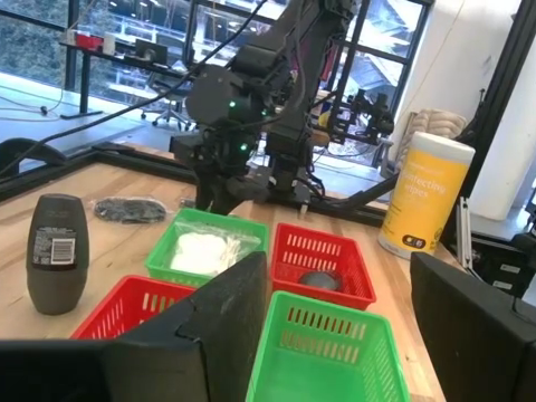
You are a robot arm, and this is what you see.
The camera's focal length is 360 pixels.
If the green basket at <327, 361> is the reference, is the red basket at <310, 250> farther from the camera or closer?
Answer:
farther
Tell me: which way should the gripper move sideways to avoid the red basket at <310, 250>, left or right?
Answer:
right
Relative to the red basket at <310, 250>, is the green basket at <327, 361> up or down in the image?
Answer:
down
